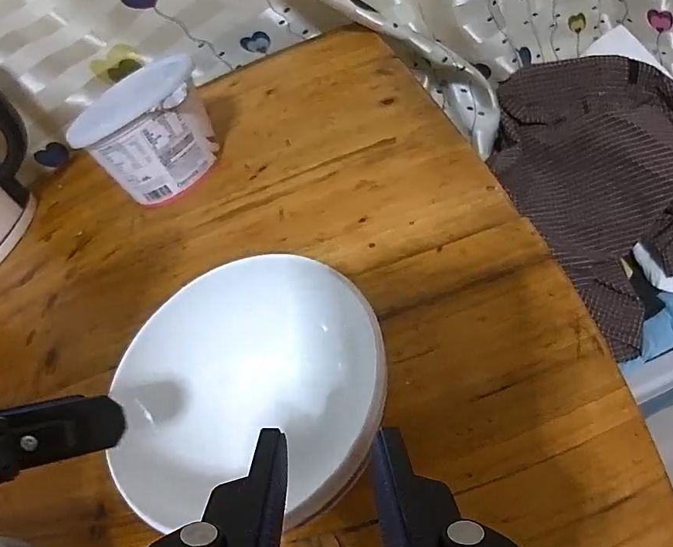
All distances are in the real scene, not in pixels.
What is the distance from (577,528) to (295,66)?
47.0 centimetres

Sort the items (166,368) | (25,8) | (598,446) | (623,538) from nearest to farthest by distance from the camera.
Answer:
(623,538) < (598,446) < (166,368) < (25,8)

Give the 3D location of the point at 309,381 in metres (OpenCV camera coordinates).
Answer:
(-0.010, 0.039, 0.171)

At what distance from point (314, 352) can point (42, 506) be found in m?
0.204

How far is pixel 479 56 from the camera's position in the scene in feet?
1.819

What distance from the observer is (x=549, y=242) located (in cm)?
51.1

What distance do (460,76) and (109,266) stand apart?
0.437 metres

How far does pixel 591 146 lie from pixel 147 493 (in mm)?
552

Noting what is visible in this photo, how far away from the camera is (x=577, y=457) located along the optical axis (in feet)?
0.511

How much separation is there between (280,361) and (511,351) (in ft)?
0.323

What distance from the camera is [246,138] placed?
393 mm

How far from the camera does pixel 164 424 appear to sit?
0.173 m

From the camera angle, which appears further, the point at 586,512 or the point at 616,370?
the point at 616,370

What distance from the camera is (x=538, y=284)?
211 millimetres

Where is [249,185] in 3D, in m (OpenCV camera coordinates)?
(-0.064, -0.065, 0.342)

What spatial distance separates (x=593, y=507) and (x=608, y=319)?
0.397 metres

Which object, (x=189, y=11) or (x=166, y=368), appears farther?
(x=189, y=11)

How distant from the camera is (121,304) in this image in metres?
0.306

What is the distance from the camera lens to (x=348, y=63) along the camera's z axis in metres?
0.431

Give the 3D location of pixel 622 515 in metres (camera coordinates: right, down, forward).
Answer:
(0.107, 0.086, 0.135)

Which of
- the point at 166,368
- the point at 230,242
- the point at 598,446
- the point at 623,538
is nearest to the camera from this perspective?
the point at 623,538

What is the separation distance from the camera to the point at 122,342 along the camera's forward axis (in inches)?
11.06

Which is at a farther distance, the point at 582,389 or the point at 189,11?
the point at 189,11
